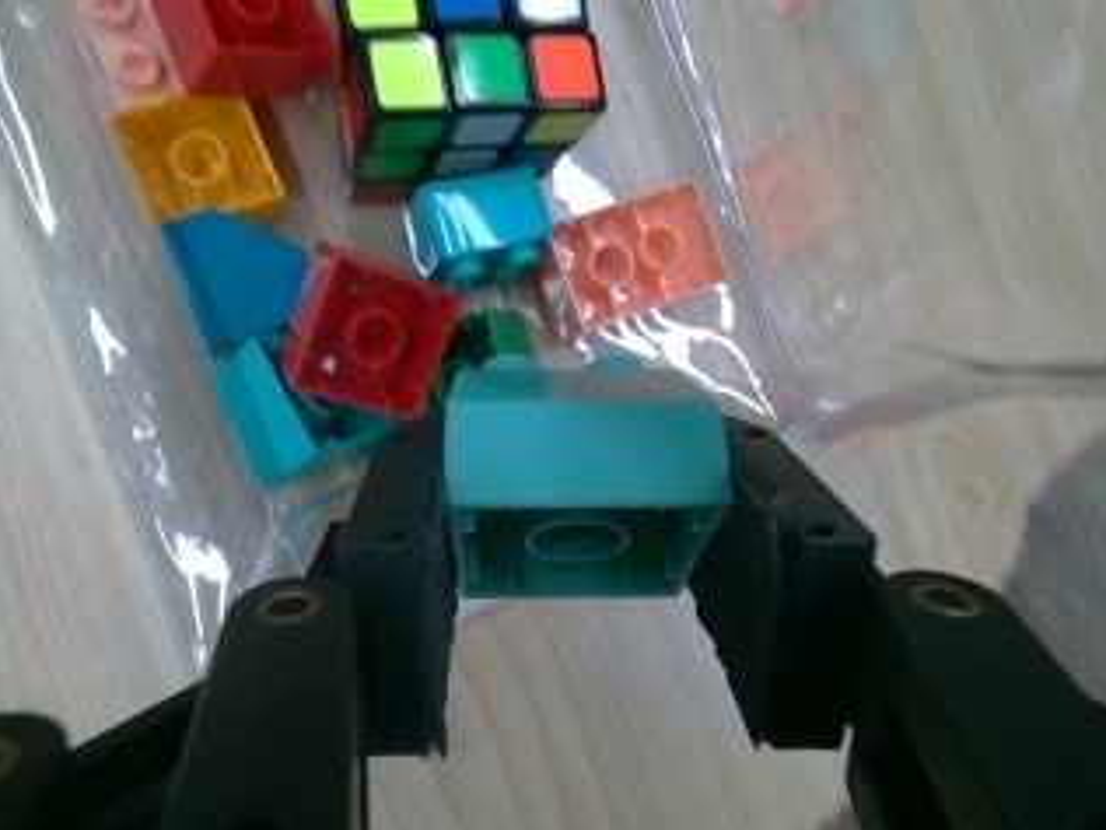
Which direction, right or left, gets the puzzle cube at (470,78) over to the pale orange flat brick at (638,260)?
right
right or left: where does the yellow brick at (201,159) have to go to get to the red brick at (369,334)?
right
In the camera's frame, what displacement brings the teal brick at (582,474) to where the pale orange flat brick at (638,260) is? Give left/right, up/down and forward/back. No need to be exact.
28 mm right, 50 mm up and 129 mm forward
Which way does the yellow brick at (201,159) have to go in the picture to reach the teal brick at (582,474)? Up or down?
down
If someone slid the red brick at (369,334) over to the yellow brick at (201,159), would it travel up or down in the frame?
up
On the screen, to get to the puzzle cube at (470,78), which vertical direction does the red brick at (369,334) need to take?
up
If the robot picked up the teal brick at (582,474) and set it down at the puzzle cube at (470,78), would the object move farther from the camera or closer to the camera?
farther
